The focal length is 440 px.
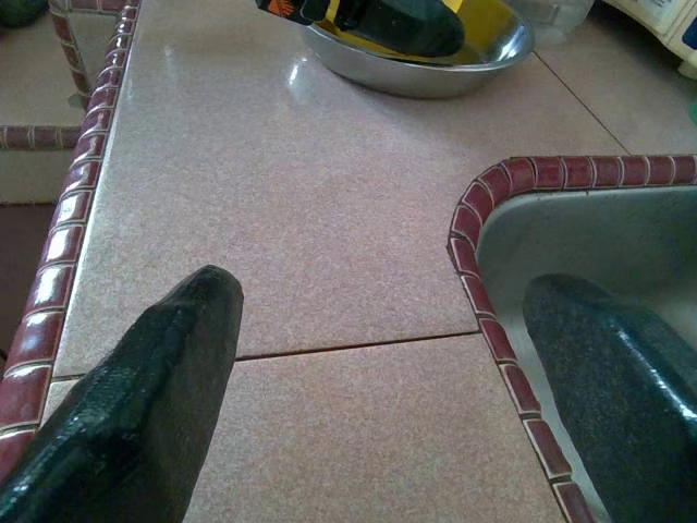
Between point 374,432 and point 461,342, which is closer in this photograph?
point 374,432

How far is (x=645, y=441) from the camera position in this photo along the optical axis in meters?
0.06

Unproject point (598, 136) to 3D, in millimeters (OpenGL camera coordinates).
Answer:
(159, 75, -275)

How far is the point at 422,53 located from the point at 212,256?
184 mm

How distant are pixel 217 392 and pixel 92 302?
96 mm

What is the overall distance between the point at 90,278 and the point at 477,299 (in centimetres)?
14.6

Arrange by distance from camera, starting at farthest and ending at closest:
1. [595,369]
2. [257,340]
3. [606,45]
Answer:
1. [606,45]
2. [257,340]
3. [595,369]

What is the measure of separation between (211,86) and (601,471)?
251mm

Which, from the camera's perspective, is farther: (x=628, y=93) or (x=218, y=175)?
(x=628, y=93)

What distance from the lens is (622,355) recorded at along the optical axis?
0.07 meters

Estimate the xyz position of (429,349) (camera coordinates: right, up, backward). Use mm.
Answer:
(30, -34, -157)

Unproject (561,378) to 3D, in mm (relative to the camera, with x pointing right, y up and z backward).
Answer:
(41, -24, -83)

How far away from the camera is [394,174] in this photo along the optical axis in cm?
21.9

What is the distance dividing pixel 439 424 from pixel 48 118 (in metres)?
0.42

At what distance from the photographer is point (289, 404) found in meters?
0.14

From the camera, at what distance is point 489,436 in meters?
0.14

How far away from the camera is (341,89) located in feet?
0.87

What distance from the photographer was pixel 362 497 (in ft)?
0.40

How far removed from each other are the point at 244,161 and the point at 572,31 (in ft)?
0.97

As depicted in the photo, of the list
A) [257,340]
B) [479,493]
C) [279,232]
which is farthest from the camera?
[279,232]

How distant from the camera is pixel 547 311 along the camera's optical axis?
90mm

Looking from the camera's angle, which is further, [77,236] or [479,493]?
[77,236]

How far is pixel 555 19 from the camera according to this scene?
1.086 ft
